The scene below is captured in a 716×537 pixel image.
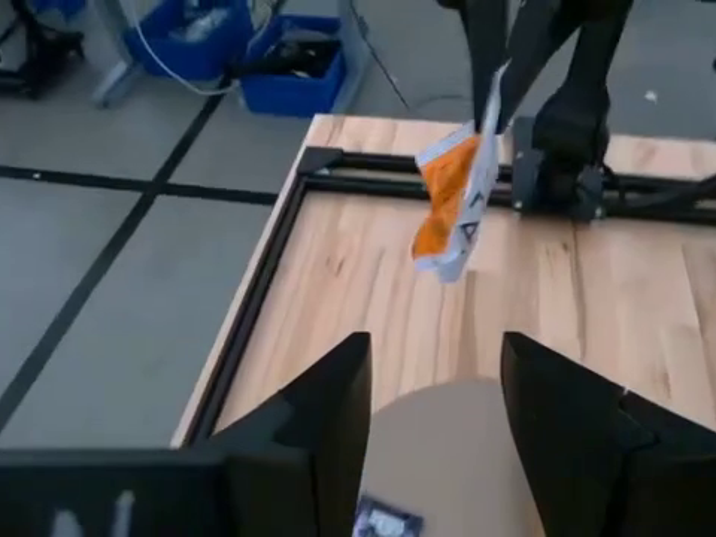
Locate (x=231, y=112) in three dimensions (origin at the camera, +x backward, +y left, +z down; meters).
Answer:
(-2.333, 0.591, -0.736)

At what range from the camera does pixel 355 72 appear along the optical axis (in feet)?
7.452

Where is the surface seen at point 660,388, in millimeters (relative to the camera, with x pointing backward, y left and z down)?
(-496, -328, 130)

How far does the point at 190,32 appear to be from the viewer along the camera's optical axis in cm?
248.5

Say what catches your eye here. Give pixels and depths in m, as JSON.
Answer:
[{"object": "orange tea packet", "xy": [452, 209], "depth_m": 0.168}]

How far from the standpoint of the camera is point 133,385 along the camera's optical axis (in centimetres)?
151.3

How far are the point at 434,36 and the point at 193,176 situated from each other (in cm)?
152.0

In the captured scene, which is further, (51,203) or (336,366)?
(51,203)

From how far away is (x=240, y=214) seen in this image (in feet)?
6.287

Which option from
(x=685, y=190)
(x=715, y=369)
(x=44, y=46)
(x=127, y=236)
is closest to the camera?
(x=715, y=369)

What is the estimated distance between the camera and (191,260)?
1.800m

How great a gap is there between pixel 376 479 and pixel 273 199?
1.595 metres

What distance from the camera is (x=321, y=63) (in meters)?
2.204

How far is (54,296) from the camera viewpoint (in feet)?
5.785

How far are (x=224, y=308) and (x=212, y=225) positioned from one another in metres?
0.397

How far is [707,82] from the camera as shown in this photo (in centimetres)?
213.8

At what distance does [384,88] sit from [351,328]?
2.023 metres

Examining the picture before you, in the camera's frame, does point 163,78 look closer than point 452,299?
No
